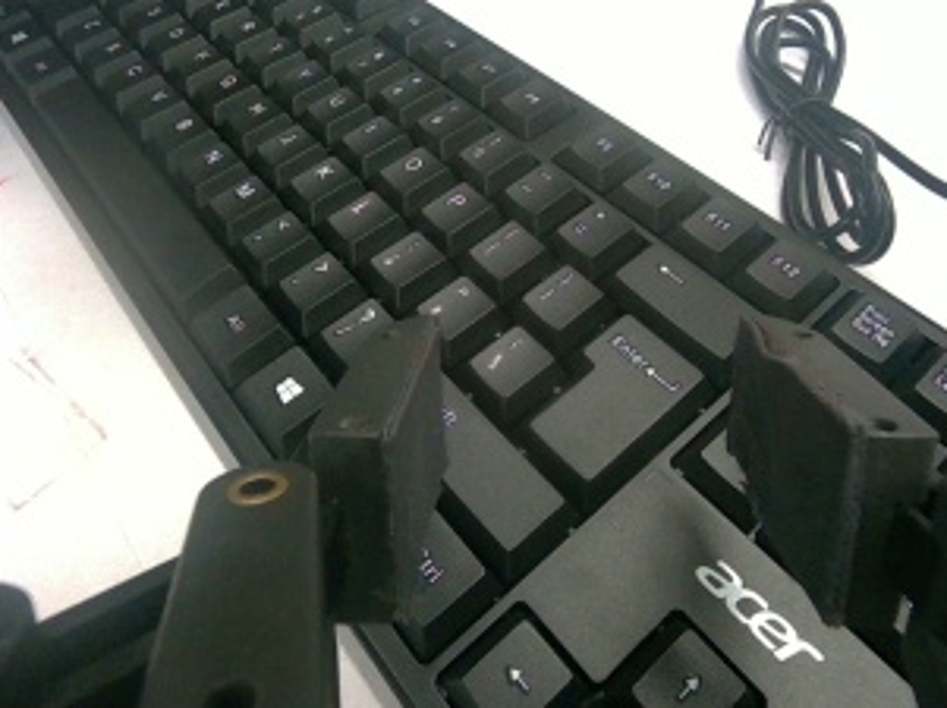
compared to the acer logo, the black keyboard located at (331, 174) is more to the left in this shot.
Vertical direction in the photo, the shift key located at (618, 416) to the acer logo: down.
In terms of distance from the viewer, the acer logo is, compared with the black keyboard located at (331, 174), closer.
